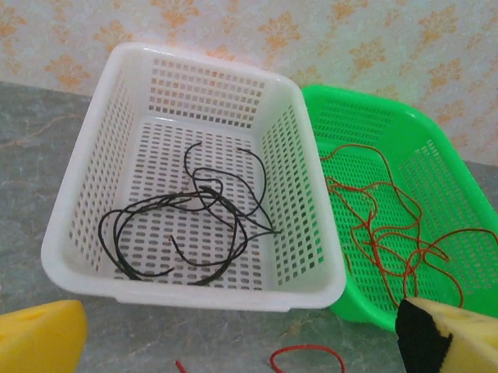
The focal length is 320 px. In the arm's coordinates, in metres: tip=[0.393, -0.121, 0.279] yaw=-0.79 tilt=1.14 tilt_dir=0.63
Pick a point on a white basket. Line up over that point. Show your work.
White basket: pixel (195, 290)
Where the gripper would land: below the image
Gap right in the image ≈ 0.014 m
Gap up in the image ≈ 0.069 m
Image right, in the arm's axes = (cos(yaw), sin(yaw)) = (cos(-0.79), sin(-0.79)) = (0.704, -0.710)
Image up, in the arm's axes = (-sin(yaw), cos(yaw)) = (0.710, 0.704)
Move = gap right × image right + gap up × image up = 0.014 × (0.704, -0.710) + 0.069 × (0.710, 0.704) = (0.059, 0.039) m
Target = tip + move = (0.393, -0.121) + (0.059, 0.039) = (0.452, -0.082) m
Distance to move = √(0.059² + 0.039²) = 0.071 m
Lined up to begin with (within 0.02 m)? 0.071 ≥ 0.02, so no
